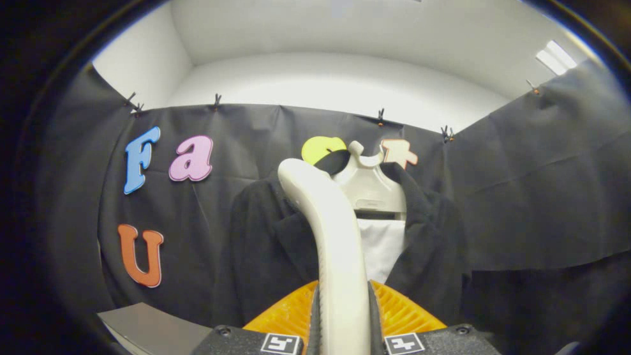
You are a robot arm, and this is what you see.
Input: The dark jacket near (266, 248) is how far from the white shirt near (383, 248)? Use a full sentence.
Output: The Euclidean distance from the white shirt near (383, 248) to the dark jacket near (266, 248) measures 15.0 cm.
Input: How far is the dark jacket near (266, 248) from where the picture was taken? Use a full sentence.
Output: The camera sees the dark jacket near (266, 248) at a depth of 23.8 cm.
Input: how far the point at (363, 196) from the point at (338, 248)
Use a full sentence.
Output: The estimated distance from the point at (338, 248) to the point at (363, 196) is 17.8 cm.
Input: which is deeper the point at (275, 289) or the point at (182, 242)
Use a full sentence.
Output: Of the pair the point at (275, 289) and the point at (182, 242), the one farther out is the point at (182, 242).
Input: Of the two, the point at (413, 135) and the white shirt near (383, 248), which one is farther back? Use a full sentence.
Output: From the camera's viewpoint, the farther of the point at (413, 135) and the white shirt near (383, 248) is the point at (413, 135).
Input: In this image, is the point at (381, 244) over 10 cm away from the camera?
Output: yes
